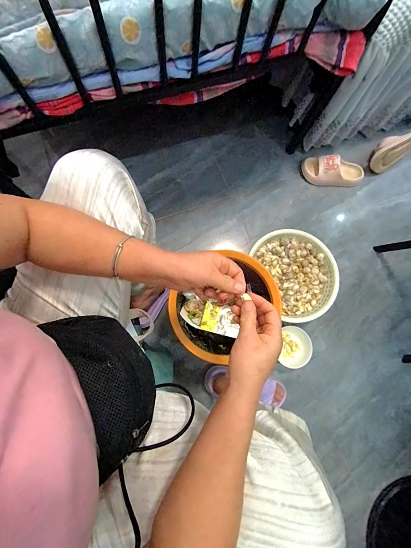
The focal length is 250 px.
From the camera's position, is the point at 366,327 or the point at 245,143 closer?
the point at 366,327

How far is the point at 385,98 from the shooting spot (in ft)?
2.733

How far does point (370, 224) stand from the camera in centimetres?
94.6

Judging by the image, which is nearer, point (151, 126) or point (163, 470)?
point (163, 470)

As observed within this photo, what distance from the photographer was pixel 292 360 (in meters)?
0.806

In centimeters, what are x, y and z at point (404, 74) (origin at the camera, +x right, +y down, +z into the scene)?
(61.0, -61.5, 74.9)

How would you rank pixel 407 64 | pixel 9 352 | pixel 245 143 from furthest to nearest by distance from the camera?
pixel 245 143, pixel 407 64, pixel 9 352

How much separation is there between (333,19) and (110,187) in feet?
1.867

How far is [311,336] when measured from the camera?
0.843 meters

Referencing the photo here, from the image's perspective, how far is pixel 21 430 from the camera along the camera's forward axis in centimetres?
20.7

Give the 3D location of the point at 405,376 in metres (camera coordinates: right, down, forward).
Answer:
(0.645, 0.328, 0.828)

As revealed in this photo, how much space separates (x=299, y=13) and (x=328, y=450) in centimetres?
110.9

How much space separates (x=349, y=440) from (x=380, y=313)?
419 mm

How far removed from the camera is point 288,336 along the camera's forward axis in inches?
32.69

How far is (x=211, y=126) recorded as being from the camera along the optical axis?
3.154ft

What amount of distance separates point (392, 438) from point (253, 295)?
31.84 inches

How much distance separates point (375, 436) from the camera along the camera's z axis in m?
0.795

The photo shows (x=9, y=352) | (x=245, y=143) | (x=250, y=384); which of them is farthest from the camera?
(x=245, y=143)

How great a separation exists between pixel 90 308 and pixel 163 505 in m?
0.294

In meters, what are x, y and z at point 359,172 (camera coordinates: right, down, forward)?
(0.590, -0.394, 0.950)

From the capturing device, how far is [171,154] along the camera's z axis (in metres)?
0.956

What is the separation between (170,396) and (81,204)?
37.7 centimetres

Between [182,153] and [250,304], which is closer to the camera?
[250,304]
